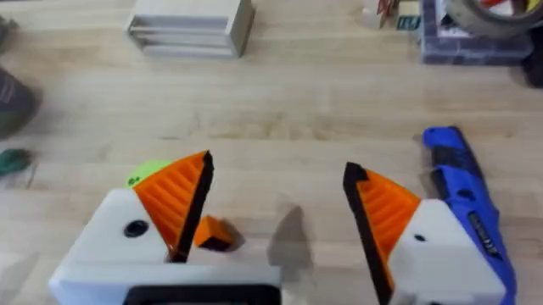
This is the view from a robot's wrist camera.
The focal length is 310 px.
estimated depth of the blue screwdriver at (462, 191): 33.7 cm.
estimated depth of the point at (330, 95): 45.0 cm.
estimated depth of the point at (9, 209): 45.6 cm.
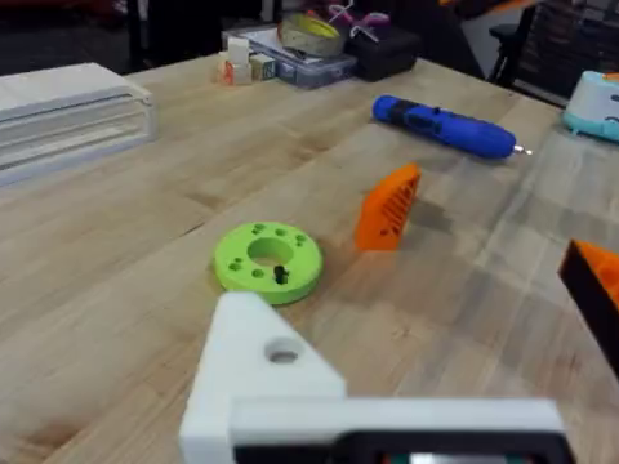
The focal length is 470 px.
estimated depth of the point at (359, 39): 79.3 cm.
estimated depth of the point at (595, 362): 36.6 cm.
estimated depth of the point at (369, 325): 37.0 cm.
